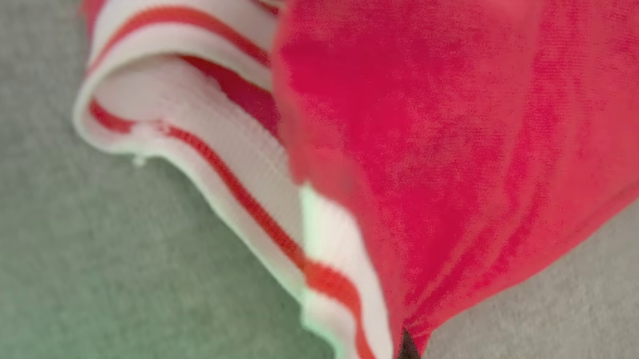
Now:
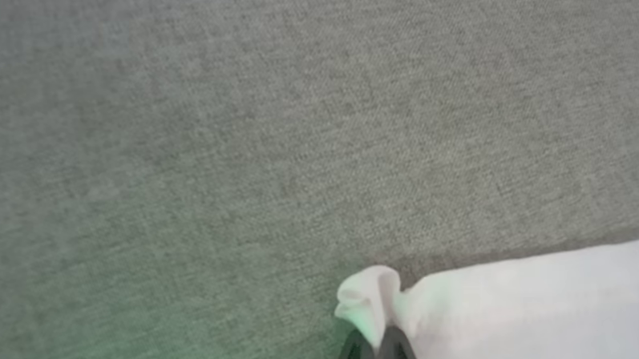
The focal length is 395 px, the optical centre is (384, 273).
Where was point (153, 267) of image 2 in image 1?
out of view
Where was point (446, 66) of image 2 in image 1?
out of view
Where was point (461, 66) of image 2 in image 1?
out of view
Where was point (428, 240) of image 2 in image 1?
out of view
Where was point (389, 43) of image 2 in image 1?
out of view
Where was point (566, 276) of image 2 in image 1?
out of view
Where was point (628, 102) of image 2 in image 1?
out of view
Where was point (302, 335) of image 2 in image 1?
out of view
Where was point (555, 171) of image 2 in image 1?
out of view
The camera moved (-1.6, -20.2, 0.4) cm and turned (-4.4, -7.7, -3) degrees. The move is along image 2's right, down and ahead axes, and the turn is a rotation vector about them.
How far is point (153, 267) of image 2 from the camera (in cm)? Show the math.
In image 1: out of view, so can't triangulate
Estimated depth ≈ 10.9 cm
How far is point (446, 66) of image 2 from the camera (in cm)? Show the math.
In image 1: out of view, so can't triangulate
Estimated depth ≈ 13.7 cm
